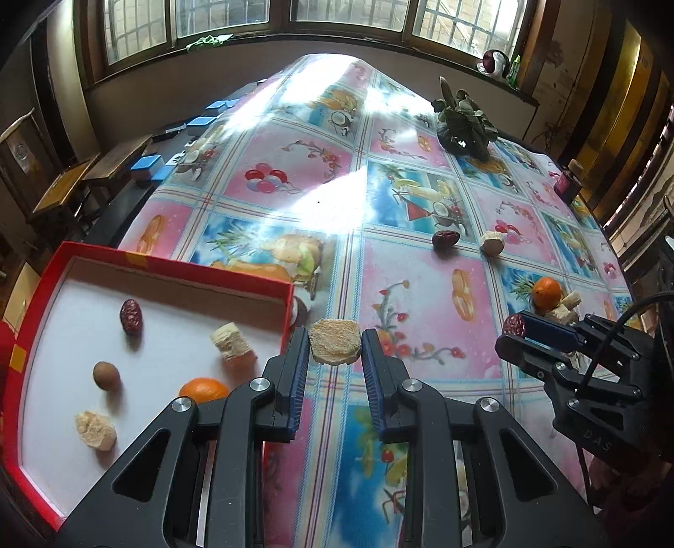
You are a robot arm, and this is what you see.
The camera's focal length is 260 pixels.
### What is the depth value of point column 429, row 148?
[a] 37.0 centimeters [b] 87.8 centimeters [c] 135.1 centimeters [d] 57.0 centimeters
[a]

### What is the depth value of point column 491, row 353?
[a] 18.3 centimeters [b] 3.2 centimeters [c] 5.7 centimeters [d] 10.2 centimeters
[a]

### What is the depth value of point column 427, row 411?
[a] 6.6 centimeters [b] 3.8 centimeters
[a]

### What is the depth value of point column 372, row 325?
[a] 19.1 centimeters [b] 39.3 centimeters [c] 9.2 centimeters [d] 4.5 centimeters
[a]

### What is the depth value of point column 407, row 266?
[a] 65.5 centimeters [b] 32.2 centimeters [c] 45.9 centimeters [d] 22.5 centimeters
[d]

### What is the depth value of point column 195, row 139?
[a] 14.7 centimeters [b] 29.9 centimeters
[b]

